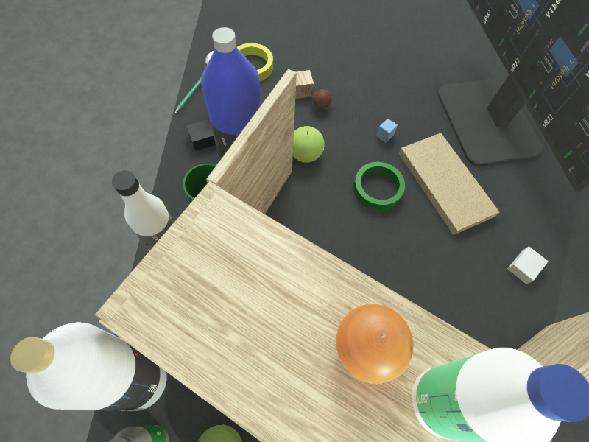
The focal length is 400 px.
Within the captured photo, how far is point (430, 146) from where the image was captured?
0.830 metres

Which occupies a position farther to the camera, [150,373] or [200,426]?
[200,426]

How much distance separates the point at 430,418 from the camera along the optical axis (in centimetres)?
35.5

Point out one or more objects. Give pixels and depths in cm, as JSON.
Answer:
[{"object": "block", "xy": [304, 85], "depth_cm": 86.9}, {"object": "bottle", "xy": [142, 209], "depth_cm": 57.7}]

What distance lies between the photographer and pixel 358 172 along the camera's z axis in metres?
0.794

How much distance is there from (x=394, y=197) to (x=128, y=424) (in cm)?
58.9

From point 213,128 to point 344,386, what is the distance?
46.4cm

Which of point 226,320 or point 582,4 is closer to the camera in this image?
point 226,320

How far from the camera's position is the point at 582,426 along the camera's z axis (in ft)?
2.072

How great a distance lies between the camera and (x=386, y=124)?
2.736 feet

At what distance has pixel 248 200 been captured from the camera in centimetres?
64.1

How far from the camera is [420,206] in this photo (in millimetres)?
792

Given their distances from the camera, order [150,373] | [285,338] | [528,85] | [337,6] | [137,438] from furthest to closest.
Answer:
[337,6]
[528,85]
[150,373]
[137,438]
[285,338]

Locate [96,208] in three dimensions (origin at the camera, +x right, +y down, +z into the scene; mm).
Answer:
(-879, -54, 1797)

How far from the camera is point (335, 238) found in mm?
757

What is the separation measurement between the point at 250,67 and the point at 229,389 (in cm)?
43.8

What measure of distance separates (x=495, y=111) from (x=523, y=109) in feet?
0.317

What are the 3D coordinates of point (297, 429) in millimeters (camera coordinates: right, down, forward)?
(3, 197, 382)
